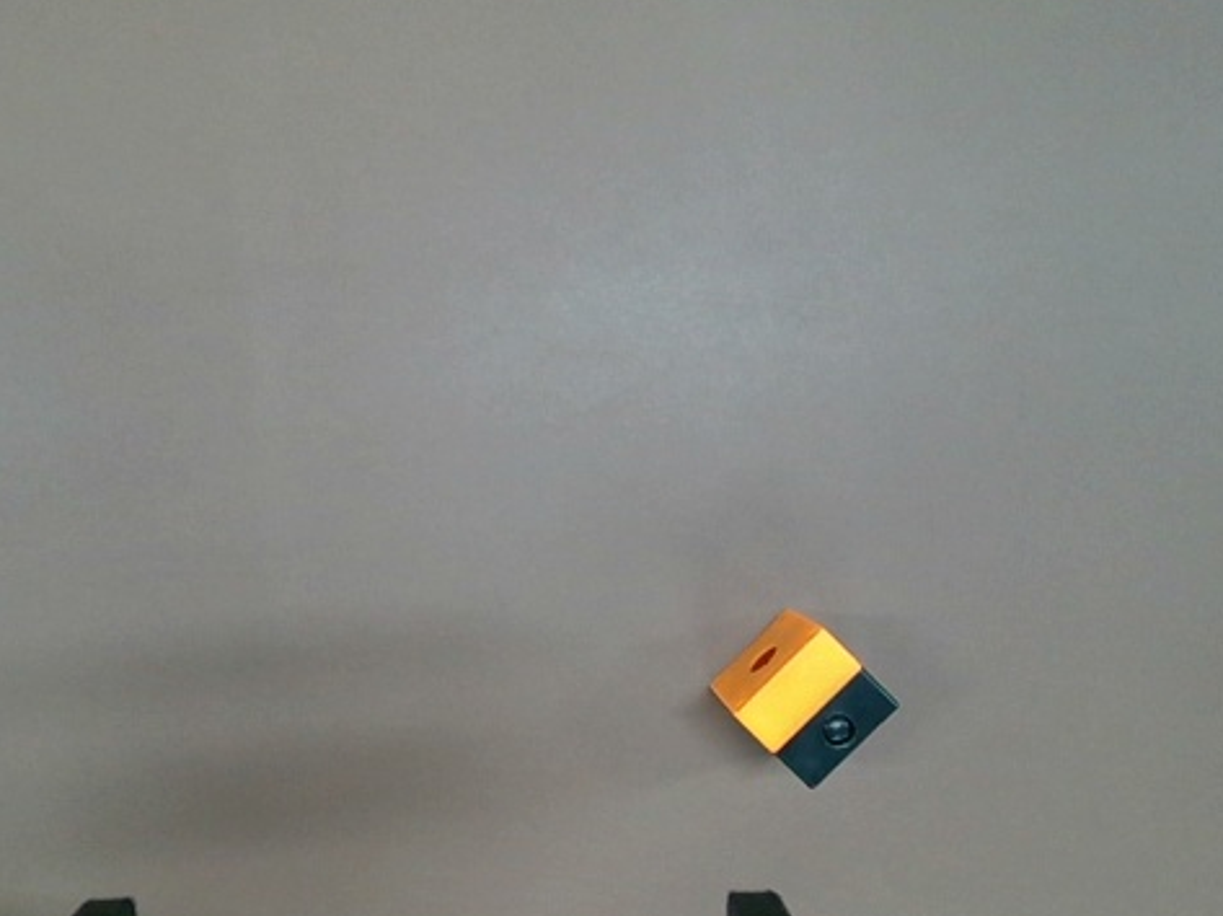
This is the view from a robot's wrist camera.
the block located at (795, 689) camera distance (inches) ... 22.4
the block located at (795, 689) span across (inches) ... 3.4
